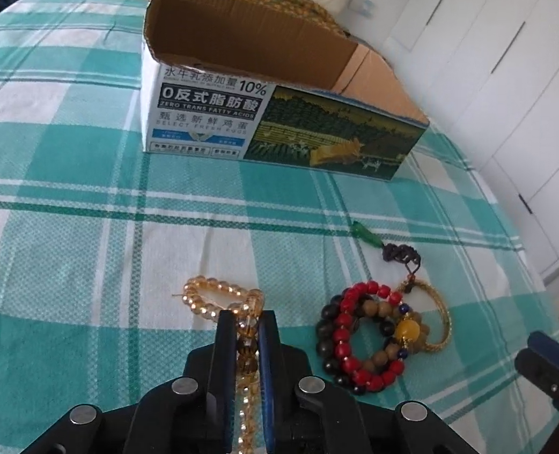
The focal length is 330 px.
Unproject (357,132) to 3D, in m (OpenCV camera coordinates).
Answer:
(0.073, -0.087, 0.291)

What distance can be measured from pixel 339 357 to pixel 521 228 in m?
2.00

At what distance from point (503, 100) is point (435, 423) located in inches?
90.46

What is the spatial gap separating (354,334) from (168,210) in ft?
0.50

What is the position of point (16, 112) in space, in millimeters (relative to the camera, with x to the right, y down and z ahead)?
(-229, -105, 212)

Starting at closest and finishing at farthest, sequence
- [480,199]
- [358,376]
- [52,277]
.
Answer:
[52,277], [358,376], [480,199]

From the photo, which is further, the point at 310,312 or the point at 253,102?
the point at 253,102

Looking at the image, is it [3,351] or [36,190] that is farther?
[36,190]

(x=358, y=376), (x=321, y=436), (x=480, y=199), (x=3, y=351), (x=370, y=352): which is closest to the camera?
(x=321, y=436)

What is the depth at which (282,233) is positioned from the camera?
9.75 inches

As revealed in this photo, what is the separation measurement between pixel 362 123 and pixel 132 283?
0.757 ft

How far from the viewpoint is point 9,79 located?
23.3 centimetres

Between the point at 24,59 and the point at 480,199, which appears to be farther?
the point at 480,199

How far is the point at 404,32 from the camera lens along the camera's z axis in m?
2.38

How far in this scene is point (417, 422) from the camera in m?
0.06

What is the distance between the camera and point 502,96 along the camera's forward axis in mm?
1658

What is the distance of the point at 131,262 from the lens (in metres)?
0.18

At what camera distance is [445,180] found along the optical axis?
454mm

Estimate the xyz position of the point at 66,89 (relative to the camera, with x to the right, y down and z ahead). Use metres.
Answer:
(-0.204, -0.138, 0.256)

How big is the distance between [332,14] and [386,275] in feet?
8.28

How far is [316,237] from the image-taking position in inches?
10.23

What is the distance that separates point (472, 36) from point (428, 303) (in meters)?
2.44

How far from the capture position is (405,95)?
356 millimetres
